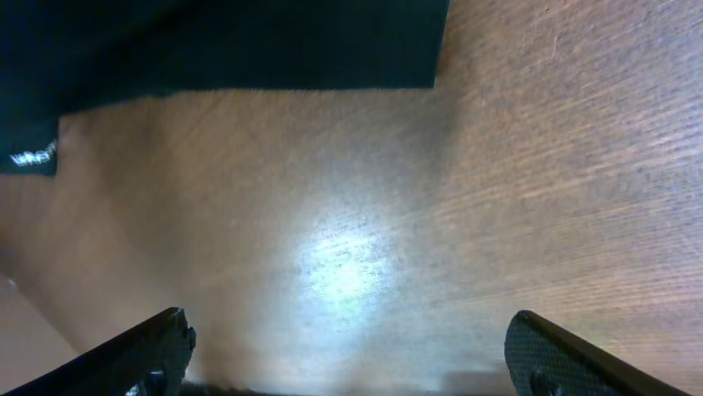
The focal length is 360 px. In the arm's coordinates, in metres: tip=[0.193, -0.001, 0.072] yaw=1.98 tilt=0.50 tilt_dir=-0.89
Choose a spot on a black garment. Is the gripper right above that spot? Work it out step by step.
Black garment: at (93, 53)
Where the gripper would land: (439, 185)
Offset right in the image ≈ -0.228 m
Offset up in the image ≈ 0.038 m
Image right, in the arm's axes = (cos(yaw), sin(yaw)) = (cos(1.98), sin(1.98)) = (-0.398, 0.917)
Image up, in the arm's axes = (-sin(yaw), cos(yaw)) = (-0.917, -0.398)
Move = offset right · image right + offset up · image up = -0.228 · (-0.398, 0.917) + 0.038 · (-0.917, -0.398) = (0.056, -0.224) m
Goal = tip + move = (0.193, -0.001) + (0.056, -0.224) = (0.249, -0.225) m
Distance to move = √(0.056² + (-0.224)²) = 0.231 m
Lined up (within 0.02 m)? 0.231 ≥ 0.02, so no
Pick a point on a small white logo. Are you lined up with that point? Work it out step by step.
Small white logo: at (25, 158)
Where the gripper would land: (439, 185)
Offset right in the image ≈ -0.408 m
Offset up in the image ≈ -0.076 m (as if seen from straight overhead; perspective puts the point's pixel above the landing spot)
Image right, in the arm's axes = (cos(yaw), sin(yaw)) = (cos(1.98), sin(1.98)) = (-0.398, 0.917)
Image up, in the arm's axes = (-sin(yaw), cos(yaw)) = (-0.917, -0.398)
Move = offset right · image right + offset up · image up = -0.408 · (-0.398, 0.917) + (-0.076) · (-0.917, -0.398) = (0.232, -0.344) m
Goal = tip + move = (0.193, -0.001) + (0.232, -0.344) = (0.425, -0.345) m
Distance to move = √(0.232² + (-0.344)²) = 0.415 m
Lined up (within 0.02 m)? 0.415 ≥ 0.02, so no
